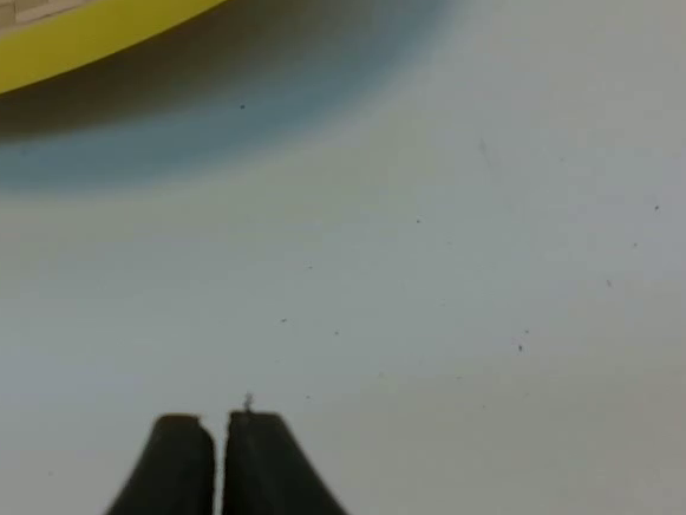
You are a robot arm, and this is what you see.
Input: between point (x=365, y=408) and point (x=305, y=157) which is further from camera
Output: Farther: point (x=305, y=157)
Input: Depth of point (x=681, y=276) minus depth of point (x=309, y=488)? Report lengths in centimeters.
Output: It's 20.7 centimeters farther away.
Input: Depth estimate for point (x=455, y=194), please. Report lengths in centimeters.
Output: Point (x=455, y=194) sits about 33.6 centimeters away.
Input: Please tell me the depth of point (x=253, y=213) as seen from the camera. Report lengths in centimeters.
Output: Its depth is about 33.7 centimeters.
